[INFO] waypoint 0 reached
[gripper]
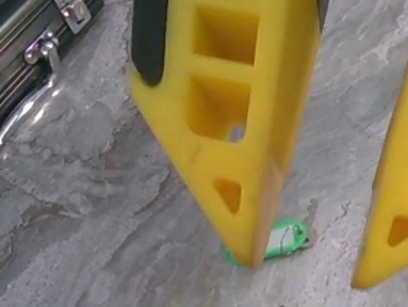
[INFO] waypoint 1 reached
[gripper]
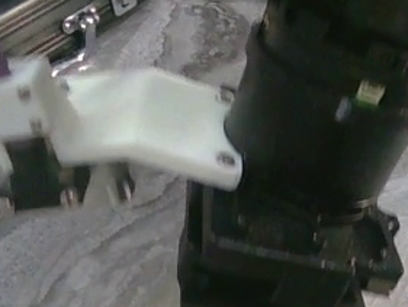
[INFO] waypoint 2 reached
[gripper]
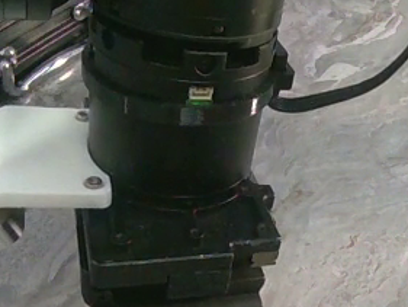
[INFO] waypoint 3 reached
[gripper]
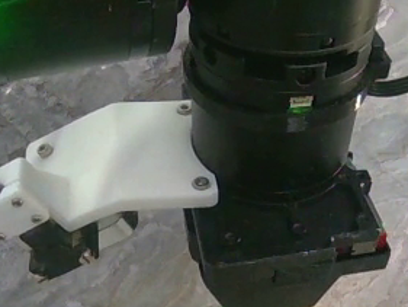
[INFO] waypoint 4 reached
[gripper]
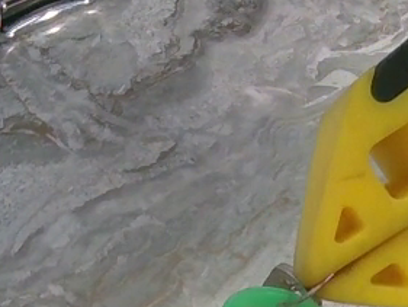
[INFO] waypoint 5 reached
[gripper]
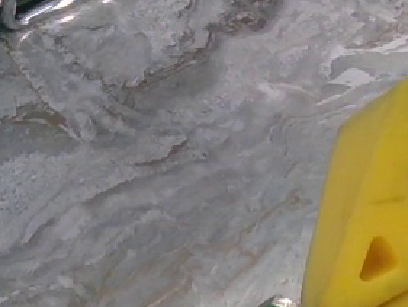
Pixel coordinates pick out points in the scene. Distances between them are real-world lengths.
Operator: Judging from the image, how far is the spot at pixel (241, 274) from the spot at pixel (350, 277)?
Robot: 9.0 inches.
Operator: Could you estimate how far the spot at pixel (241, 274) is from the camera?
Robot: 11.8 inches.
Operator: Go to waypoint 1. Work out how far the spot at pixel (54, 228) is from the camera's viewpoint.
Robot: 14.1 inches.
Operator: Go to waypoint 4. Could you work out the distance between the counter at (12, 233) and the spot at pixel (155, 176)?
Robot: 3.4 inches.
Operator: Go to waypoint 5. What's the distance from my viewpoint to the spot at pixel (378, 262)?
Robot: 3.1 inches.
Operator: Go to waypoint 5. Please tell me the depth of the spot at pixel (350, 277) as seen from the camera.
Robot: 3.1 inches.
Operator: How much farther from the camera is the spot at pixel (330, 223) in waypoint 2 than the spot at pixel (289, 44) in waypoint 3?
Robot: 6.9 inches.
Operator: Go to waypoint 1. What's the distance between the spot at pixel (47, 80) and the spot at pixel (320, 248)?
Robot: 3.5 inches.
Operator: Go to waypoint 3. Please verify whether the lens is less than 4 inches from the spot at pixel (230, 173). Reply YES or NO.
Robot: NO.
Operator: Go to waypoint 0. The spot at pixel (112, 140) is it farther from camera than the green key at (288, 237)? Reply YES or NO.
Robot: YES.
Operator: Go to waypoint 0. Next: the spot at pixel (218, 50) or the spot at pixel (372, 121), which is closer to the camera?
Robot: The spot at pixel (218, 50).
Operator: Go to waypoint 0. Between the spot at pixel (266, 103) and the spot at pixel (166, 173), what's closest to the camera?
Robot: The spot at pixel (266, 103).
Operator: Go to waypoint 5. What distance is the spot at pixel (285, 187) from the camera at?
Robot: 13.6 inches.
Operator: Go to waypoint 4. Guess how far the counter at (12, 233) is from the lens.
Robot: 12.3 inches.
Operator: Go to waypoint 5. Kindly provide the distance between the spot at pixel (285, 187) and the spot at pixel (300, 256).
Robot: 2.0 inches.
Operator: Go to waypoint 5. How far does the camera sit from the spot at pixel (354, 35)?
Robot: 18.4 inches.
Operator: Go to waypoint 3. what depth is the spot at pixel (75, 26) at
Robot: 5.2 inches.
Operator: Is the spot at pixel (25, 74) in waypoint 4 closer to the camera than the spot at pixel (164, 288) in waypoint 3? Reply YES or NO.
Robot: NO.
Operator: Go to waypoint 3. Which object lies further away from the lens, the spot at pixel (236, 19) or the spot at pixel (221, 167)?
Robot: The spot at pixel (221, 167).
